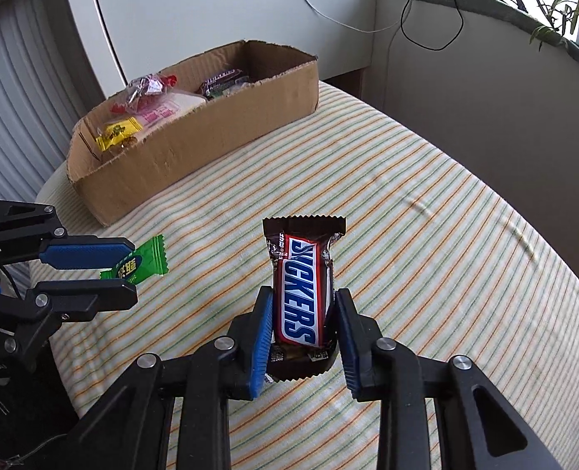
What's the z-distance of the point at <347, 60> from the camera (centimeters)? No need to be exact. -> about 55cm
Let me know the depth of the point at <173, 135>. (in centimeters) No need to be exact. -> about 17cm
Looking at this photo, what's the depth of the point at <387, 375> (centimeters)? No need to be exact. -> about 7cm
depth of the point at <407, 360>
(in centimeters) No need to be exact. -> about 7cm
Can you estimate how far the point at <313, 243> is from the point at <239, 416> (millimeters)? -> about 110mm
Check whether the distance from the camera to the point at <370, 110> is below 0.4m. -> yes
